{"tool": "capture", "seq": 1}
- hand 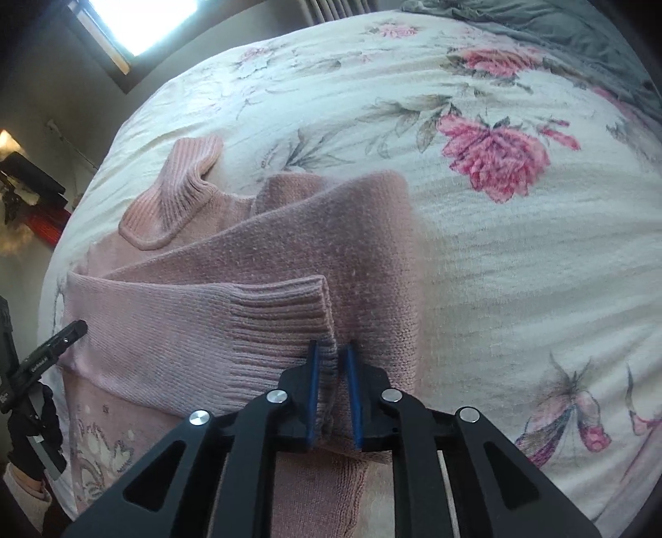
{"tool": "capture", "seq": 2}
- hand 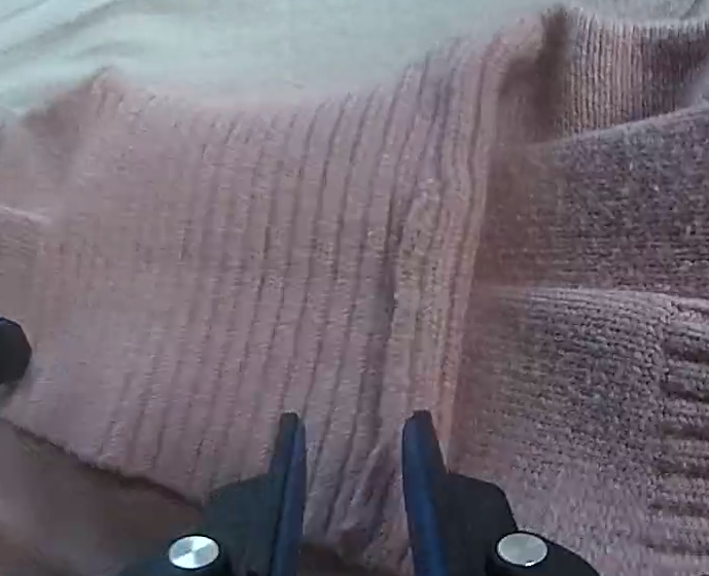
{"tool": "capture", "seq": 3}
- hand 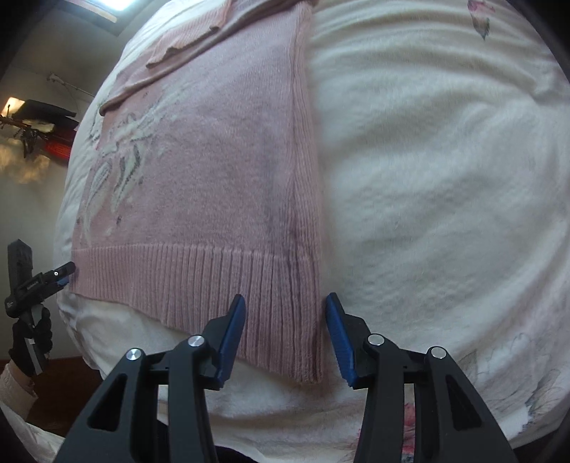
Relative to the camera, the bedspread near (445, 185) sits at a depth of 3.6 in.
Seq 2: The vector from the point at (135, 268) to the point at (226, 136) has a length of 2.0 in.
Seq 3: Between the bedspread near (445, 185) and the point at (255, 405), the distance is 7.4 in.
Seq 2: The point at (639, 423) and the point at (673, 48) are 3.8 in apart.
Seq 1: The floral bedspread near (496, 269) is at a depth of 4.4 in.
